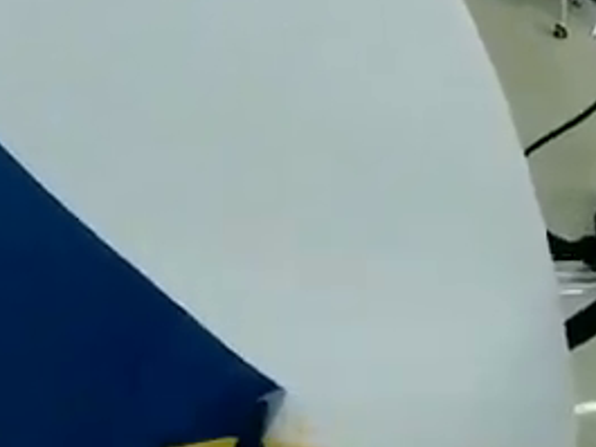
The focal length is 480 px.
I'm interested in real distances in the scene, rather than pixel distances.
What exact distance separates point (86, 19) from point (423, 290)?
9.56 inches

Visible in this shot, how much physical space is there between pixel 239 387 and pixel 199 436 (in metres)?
0.023

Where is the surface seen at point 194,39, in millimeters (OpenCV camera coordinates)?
(-55, -102, 242)

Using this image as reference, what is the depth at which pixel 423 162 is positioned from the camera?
0.209m

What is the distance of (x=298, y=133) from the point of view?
210 millimetres

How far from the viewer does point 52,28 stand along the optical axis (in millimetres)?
242

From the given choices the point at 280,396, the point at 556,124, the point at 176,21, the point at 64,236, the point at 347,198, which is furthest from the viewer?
the point at 556,124

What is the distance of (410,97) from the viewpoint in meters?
0.232

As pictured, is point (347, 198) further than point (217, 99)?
No

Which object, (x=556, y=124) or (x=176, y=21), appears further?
(x=556, y=124)

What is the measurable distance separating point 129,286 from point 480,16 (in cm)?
197.2

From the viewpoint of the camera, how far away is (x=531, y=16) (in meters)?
1.796

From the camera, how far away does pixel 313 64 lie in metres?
0.239

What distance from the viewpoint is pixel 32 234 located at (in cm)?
16.5

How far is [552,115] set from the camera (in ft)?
4.747

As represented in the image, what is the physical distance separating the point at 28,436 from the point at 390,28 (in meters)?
0.275

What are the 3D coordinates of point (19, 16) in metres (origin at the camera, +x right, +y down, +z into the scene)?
(-0.179, -0.138, 0.249)

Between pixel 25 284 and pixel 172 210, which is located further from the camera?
pixel 172 210

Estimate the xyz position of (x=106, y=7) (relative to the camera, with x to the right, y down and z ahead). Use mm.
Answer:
(-116, -136, 256)

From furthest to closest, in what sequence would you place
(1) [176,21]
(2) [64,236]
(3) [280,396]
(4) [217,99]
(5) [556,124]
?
(5) [556,124] → (1) [176,21] → (4) [217,99] → (2) [64,236] → (3) [280,396]

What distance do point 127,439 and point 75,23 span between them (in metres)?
0.239

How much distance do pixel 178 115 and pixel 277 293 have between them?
0.098 m

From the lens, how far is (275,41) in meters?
0.246
